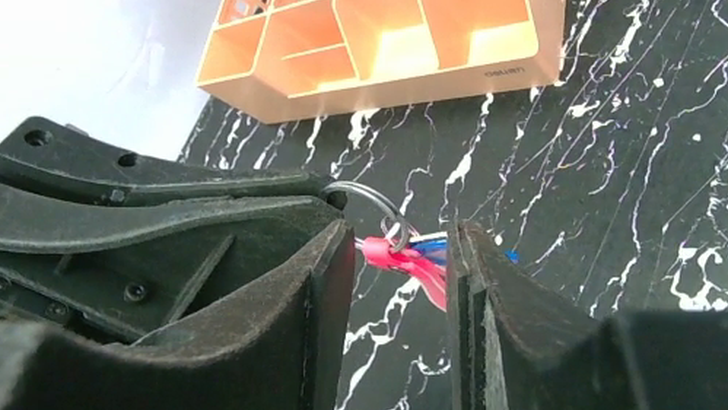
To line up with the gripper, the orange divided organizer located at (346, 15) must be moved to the right in this image.
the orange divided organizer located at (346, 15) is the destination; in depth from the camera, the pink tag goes farther
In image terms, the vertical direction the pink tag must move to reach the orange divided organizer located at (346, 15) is up.
